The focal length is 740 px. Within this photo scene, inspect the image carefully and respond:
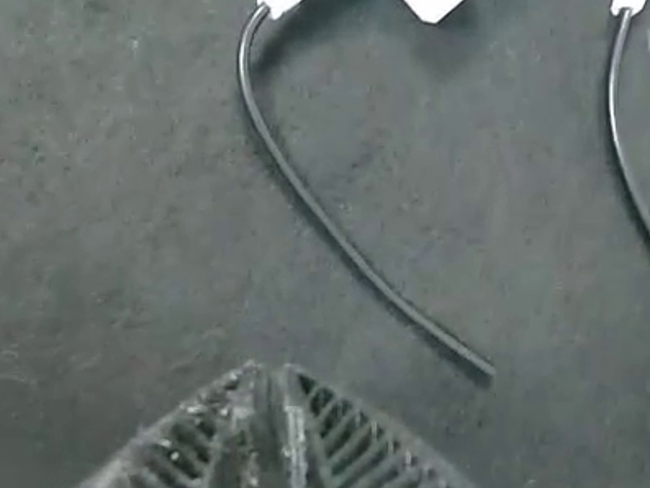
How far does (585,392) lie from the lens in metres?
0.219

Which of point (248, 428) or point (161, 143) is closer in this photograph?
point (248, 428)

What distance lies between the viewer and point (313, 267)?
0.683ft

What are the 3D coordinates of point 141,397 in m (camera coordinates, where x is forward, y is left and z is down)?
(0.195, 0.048, 0.040)

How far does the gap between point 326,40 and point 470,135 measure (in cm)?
5.0

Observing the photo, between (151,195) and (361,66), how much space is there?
2.74 inches

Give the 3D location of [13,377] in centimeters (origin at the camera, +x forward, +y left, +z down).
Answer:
(19.0, 7.9, 3.4)

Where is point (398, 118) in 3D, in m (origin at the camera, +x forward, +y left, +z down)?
(0.217, -0.021, -0.036)

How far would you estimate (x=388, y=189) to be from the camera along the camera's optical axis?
0.705 feet

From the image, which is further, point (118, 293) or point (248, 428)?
point (118, 293)

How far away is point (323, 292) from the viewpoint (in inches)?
8.18

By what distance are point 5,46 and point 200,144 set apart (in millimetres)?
55

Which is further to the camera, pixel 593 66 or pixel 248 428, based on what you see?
pixel 593 66

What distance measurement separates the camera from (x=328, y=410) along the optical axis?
0.111 metres

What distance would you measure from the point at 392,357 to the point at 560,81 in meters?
0.098

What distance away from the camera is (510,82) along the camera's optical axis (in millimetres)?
224

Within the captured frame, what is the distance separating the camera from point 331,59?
8.43 inches

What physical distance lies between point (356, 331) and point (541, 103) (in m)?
0.088

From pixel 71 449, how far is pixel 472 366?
0.112 metres

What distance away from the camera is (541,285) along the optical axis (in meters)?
0.220

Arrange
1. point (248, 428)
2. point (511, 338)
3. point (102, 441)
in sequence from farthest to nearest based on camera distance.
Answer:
point (511, 338) > point (102, 441) > point (248, 428)

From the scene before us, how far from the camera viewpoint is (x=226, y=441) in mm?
103

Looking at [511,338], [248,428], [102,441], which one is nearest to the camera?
[248,428]
